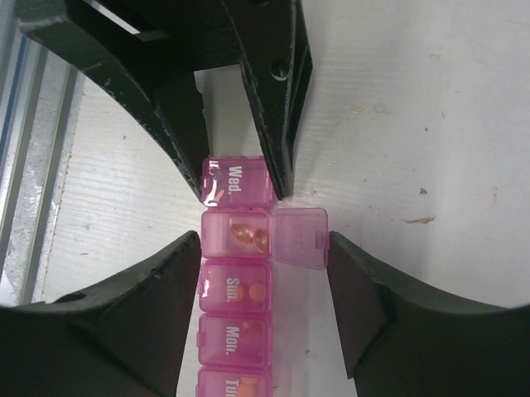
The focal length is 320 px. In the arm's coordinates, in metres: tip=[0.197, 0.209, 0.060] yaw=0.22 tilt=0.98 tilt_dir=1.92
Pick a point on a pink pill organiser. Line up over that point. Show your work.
Pink pill organiser: at (243, 231)
Spot straight below the gripper: (271, 237)
Gap right in the picture ≈ -0.016 m
Gap up in the picture ≈ 0.003 m
Picture right, in the arm's axes = (cos(yaw), sin(yaw)) = (cos(0.22), sin(0.22)) = (0.976, 0.218)
Picture up, in the arm's axes = (-sin(yaw), cos(yaw)) = (-0.218, 0.976)
Move = gap right × picture right + gap up × picture up = -0.016 × (0.976, 0.218) + 0.003 × (-0.218, 0.976) = (-0.016, -0.001) m
Goal = tip + move = (0.197, 0.209) + (-0.016, -0.001) = (0.181, 0.208) m
Length of the move = √((-0.016)² + (-0.001)²) = 0.016 m
Lined up before the move (within 0.02 m)? 0.016 < 0.02, so yes
